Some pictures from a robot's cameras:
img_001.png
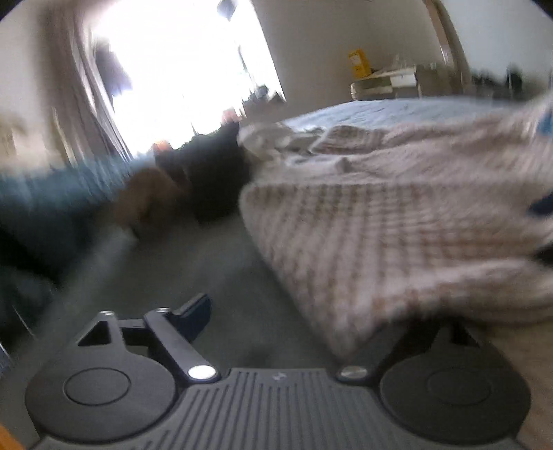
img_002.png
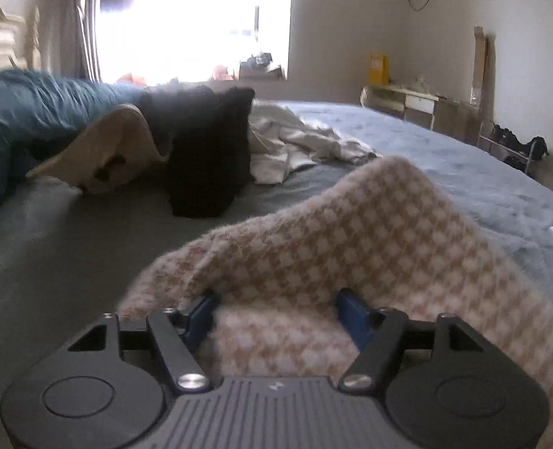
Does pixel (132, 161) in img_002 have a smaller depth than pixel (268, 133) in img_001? yes
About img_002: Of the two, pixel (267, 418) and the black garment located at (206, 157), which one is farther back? the black garment located at (206, 157)
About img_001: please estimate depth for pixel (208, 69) 6.9 ft
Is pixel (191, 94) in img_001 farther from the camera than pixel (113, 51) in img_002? yes
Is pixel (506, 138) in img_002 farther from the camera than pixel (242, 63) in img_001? no
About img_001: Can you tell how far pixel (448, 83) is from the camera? 4.8 ft
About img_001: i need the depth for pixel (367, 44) 6.6 ft
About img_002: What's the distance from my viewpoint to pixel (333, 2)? 6.1 ft
